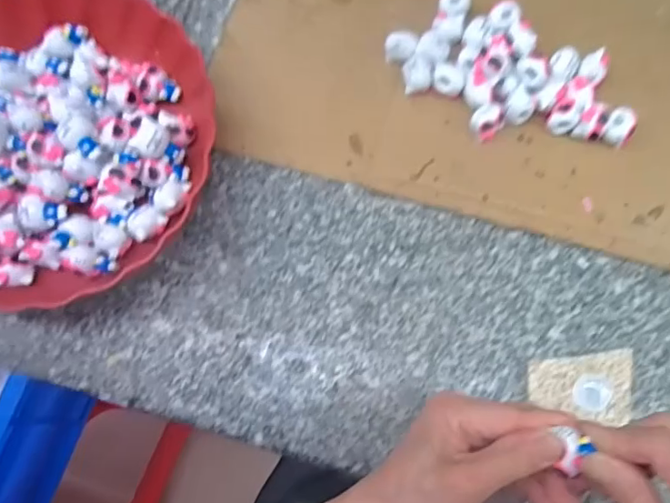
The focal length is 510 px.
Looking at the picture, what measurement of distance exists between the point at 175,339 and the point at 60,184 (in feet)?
0.433

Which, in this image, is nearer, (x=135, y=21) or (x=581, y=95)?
(x=581, y=95)

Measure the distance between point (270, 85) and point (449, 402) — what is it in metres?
0.299

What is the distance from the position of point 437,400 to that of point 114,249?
26.0 centimetres

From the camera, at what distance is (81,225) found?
39.6cm

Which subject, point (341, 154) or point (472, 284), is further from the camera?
point (341, 154)

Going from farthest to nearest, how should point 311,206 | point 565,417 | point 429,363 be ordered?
1. point 311,206
2. point 429,363
3. point 565,417

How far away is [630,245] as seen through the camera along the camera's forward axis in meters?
0.364

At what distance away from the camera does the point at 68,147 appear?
387 mm

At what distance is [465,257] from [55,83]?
1.111ft

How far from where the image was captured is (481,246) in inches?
15.15

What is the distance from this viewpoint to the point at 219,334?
1.262ft

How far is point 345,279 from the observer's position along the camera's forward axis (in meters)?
0.387

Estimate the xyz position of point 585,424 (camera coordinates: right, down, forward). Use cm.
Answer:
(13.0, 8.9, 24.5)

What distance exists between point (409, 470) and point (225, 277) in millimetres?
207

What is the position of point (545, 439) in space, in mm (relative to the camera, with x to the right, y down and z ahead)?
(108, 96, 243)

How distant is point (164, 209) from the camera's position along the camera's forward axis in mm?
395

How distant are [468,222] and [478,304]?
65 millimetres

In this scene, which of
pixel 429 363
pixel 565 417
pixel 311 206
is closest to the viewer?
pixel 565 417

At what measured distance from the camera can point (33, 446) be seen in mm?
548

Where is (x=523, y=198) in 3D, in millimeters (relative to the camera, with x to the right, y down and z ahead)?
(146, -40, 387)

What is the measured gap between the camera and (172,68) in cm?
44.0

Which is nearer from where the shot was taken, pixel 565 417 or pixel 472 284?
pixel 565 417
